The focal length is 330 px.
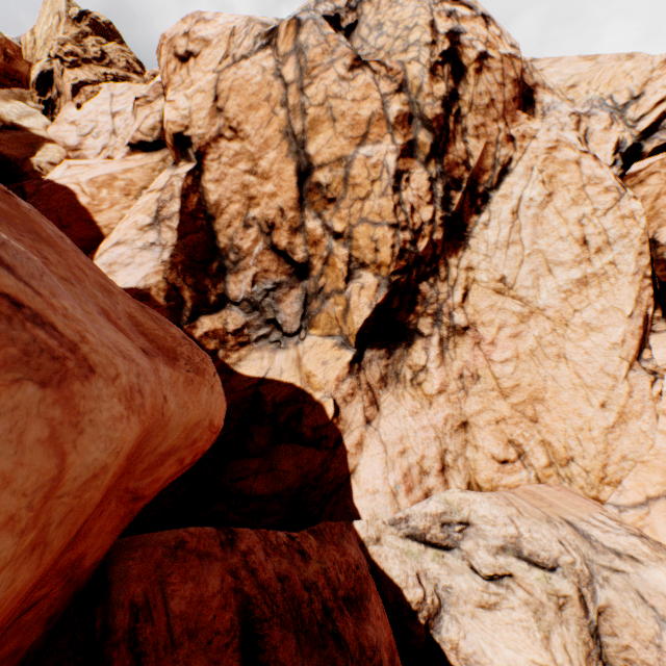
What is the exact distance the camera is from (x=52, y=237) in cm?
432

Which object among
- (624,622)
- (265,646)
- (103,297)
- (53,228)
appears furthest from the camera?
(624,622)

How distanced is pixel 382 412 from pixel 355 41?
17526 mm

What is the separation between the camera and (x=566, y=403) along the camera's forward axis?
14766mm

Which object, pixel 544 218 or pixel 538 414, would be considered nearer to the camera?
pixel 538 414

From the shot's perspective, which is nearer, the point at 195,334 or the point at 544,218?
the point at 195,334

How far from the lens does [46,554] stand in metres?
2.48

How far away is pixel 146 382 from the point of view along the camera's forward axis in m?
4.24

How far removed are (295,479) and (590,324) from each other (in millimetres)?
15187

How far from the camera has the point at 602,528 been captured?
10578 mm

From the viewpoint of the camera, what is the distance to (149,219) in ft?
50.3

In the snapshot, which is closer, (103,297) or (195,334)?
(103,297)

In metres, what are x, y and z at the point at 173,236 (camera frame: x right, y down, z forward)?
(-7.43, -4.48, 15.48)

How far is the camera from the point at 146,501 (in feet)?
23.6

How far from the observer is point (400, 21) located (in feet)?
49.2

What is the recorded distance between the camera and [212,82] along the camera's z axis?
53.1ft

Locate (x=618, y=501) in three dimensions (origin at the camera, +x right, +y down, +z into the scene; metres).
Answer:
(11.67, 6.86, 13.60)

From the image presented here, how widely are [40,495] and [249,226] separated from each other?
16.0 m

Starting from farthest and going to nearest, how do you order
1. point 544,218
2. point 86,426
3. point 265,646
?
point 544,218 → point 265,646 → point 86,426

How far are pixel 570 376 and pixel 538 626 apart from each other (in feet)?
32.9

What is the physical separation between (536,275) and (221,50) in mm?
19610

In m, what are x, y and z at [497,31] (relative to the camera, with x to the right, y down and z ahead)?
(8.10, -14.80, 16.36)

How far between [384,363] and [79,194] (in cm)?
1799
